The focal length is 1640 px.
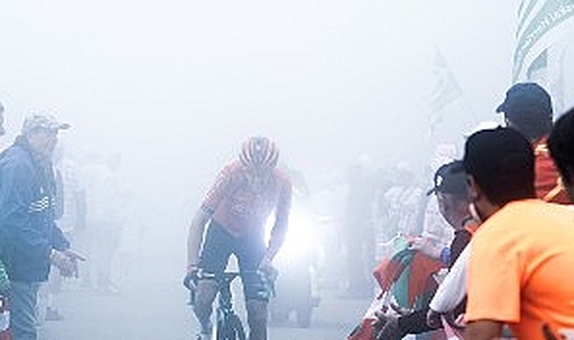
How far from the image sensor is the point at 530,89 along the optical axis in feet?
26.1

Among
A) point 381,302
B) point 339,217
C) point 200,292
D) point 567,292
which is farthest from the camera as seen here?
point 339,217

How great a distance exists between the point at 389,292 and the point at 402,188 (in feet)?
60.4

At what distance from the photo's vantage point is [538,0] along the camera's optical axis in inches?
502

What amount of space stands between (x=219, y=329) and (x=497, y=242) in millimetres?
6402

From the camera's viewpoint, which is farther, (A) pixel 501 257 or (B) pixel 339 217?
(B) pixel 339 217

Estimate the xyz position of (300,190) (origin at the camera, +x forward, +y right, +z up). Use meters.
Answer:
(20.82, 0.17, -0.26)

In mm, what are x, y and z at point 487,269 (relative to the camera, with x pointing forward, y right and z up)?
(4903, 599, -297)

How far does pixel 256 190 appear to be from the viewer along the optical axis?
38.6ft

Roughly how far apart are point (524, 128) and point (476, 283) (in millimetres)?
3041

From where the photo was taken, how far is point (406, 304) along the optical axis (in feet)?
29.3

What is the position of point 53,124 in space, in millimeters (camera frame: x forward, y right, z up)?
(12307, -1754, 341)

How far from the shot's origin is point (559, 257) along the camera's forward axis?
4909 mm

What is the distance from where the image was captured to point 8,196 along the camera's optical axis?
11.9m

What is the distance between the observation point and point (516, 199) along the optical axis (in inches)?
209

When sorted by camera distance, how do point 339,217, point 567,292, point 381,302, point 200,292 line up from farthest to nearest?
point 339,217
point 200,292
point 381,302
point 567,292

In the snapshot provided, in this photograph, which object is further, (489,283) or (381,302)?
(381,302)

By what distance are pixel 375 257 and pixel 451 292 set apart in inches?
847

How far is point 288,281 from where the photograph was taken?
64.1 ft

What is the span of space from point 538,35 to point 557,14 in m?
0.26

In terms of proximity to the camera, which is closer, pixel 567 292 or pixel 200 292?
pixel 567 292

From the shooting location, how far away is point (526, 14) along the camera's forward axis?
42.3 feet

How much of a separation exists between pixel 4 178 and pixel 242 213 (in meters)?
1.76
